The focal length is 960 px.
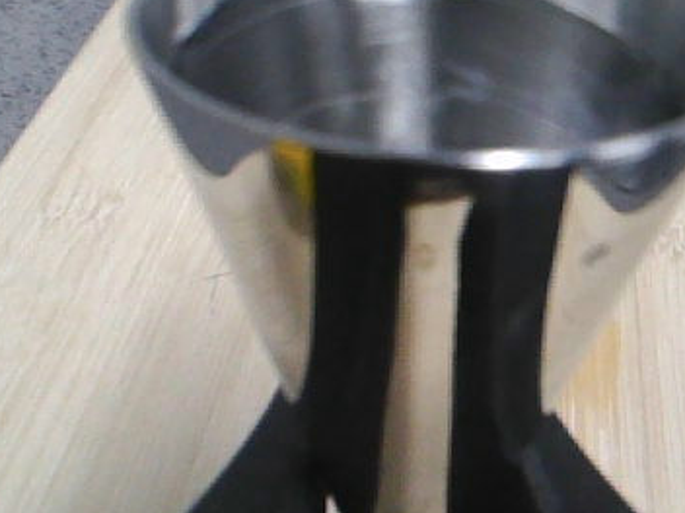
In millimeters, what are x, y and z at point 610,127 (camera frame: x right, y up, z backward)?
(28, 14, -99)

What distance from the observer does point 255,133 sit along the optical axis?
61 mm

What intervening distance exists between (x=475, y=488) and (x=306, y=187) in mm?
40

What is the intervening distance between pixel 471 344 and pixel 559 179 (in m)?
0.016

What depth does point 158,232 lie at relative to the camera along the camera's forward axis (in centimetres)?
25.6

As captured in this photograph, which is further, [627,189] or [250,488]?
[250,488]

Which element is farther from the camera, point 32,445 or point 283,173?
point 32,445

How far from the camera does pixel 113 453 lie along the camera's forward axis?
21.2cm

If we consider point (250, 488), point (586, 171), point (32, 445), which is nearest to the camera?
point (586, 171)

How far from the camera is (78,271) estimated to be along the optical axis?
0.245 m

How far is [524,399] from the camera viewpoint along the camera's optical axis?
0.258ft

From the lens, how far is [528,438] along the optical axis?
3.40 inches

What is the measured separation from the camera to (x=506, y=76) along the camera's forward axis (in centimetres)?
10.5

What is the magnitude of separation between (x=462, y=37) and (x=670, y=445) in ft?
0.494

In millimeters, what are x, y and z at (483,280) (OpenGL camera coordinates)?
(10, -2, -65)

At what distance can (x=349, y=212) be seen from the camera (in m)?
0.062

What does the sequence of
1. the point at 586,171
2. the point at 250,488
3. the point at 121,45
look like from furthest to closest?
1. the point at 121,45
2. the point at 250,488
3. the point at 586,171

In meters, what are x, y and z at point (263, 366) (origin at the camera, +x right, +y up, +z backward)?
(-0.018, -0.025, -0.230)

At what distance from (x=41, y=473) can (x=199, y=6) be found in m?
0.144

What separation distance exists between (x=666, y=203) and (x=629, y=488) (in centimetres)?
16.1

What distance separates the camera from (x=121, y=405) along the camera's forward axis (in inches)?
8.66

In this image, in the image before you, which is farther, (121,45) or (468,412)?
(121,45)

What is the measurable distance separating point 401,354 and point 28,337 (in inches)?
6.99
